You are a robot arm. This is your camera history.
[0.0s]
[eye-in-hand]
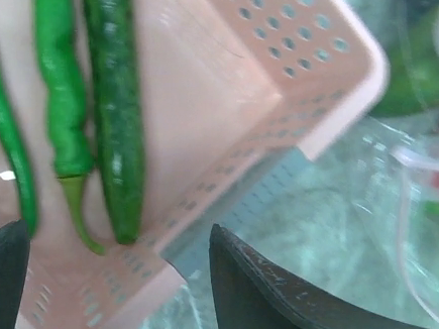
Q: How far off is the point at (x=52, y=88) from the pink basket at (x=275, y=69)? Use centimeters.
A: 13.9
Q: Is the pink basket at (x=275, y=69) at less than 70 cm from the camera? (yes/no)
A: Yes
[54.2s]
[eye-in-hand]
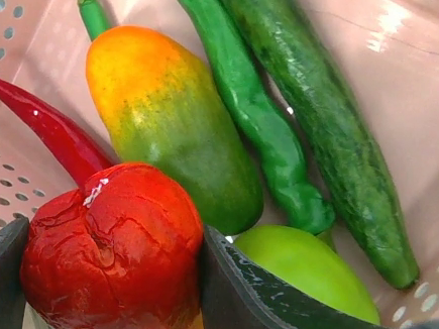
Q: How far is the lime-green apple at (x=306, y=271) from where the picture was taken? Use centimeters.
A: 17.7
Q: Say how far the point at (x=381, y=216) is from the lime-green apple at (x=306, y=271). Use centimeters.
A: 5.2
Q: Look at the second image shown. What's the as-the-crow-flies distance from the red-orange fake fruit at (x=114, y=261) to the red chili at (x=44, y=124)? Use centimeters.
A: 16.8
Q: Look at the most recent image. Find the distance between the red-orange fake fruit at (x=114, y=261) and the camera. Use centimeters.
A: 10.9
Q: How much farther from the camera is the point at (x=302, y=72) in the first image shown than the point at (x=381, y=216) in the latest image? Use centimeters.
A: 6.4
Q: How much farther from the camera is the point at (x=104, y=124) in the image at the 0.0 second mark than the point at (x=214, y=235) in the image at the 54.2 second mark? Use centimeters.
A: 11.3
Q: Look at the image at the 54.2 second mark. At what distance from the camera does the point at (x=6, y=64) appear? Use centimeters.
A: 27.4
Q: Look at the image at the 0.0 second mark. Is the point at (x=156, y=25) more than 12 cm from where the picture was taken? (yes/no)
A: Yes
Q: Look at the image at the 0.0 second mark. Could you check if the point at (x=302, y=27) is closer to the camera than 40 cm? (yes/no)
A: Yes
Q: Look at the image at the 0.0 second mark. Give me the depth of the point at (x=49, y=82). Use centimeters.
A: 23.4
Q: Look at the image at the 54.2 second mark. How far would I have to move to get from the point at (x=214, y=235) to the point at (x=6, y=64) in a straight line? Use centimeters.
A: 22.1
